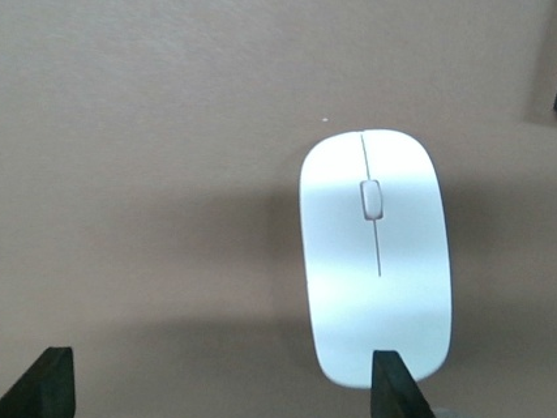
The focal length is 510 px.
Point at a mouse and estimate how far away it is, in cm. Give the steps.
Position in the image: (375, 243)
Opposite edges: (306, 264), (447, 250)
Span in pixels = √((447 − 306)² + (264 − 250)²) = 142 px
Real span ≈ 5.7 cm
Depth = focal length × real span ÷ span in pixels = 510 × 5.7 ÷ 142 = 20.5 cm
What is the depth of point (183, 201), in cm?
22.4
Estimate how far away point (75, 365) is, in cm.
23.7
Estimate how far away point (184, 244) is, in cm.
22.7
